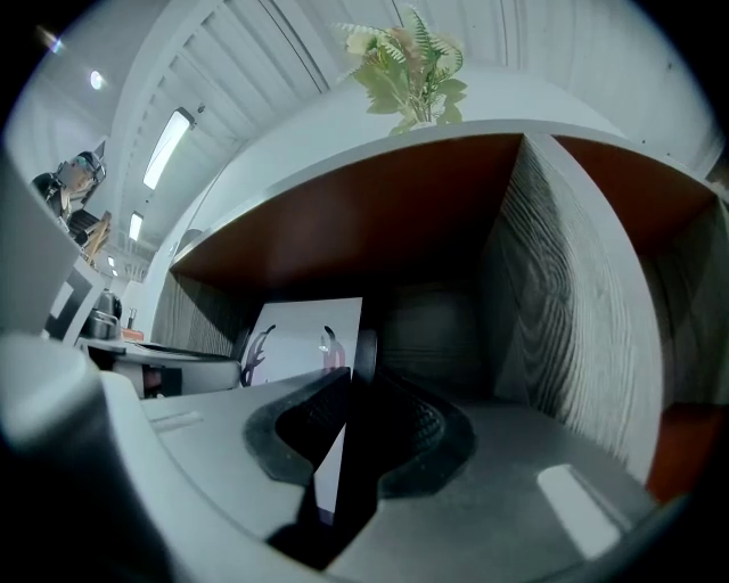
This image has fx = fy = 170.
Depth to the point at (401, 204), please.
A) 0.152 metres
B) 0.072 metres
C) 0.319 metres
B) 0.072 metres

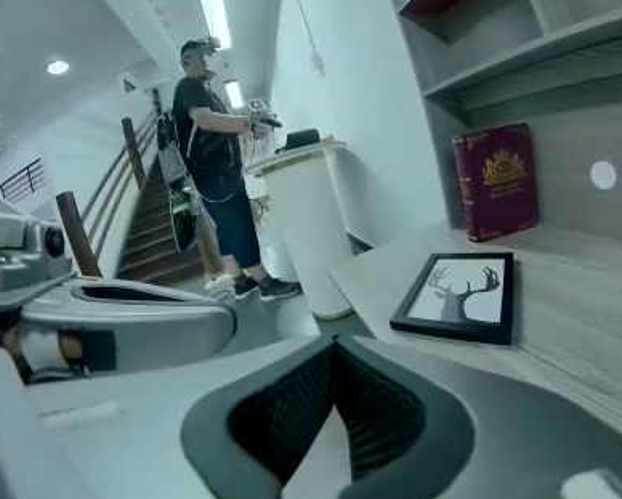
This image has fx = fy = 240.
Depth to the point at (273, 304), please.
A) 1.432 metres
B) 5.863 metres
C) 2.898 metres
A) 1.432 metres

